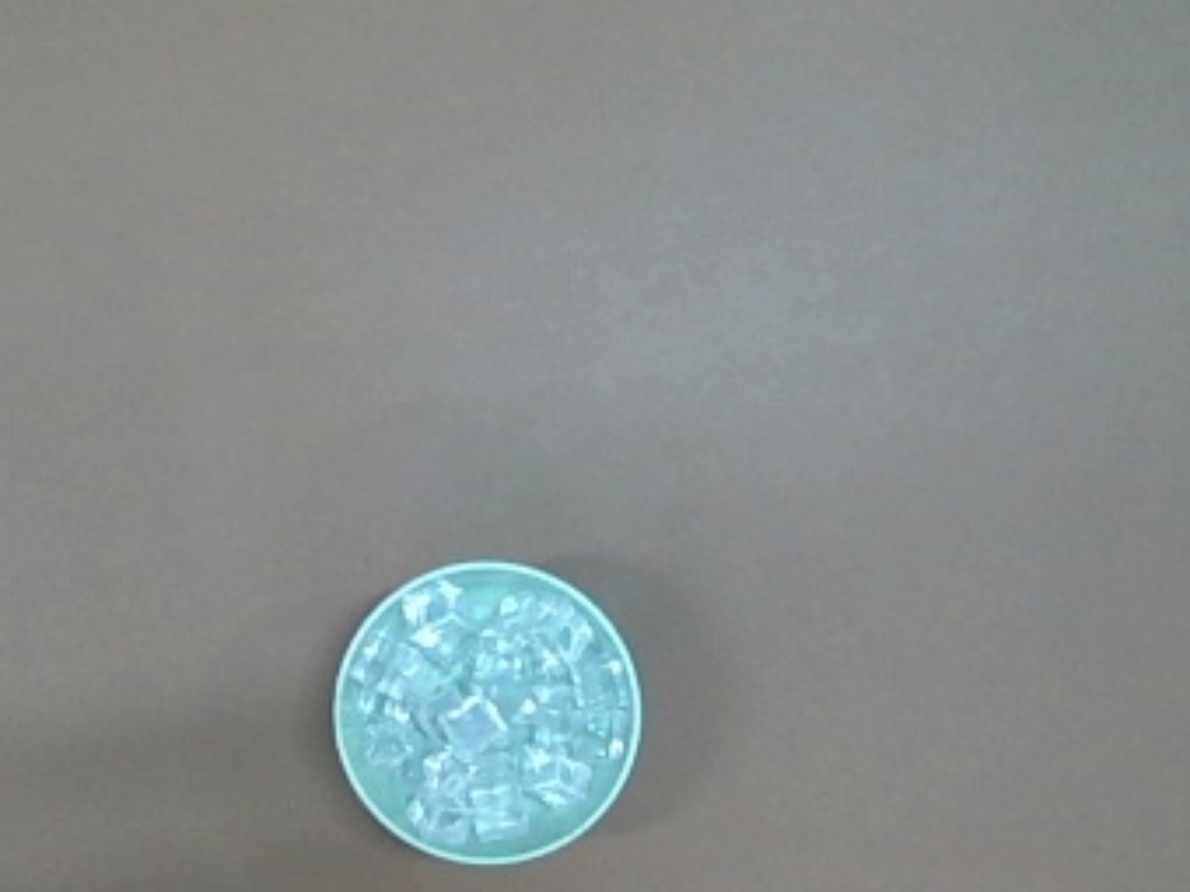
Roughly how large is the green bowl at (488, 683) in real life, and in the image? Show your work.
Actual span ≈ 13.6 cm
Opposite edges: (334, 711), (642, 711)
Span in pixels = 642 − 334 = 308 px
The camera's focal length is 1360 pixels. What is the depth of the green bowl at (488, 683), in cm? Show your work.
Depth = focal length × actual span / span in pixels = 1360 × 13.6 / 308 = 60.1 cm
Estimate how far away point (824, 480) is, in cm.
62.9
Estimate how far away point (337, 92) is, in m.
0.618
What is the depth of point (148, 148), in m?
0.623
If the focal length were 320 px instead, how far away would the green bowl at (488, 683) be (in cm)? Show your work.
Depth = focal length × actual span / span in pixels = 320 × 13.6 / 308 = 14.1 cm
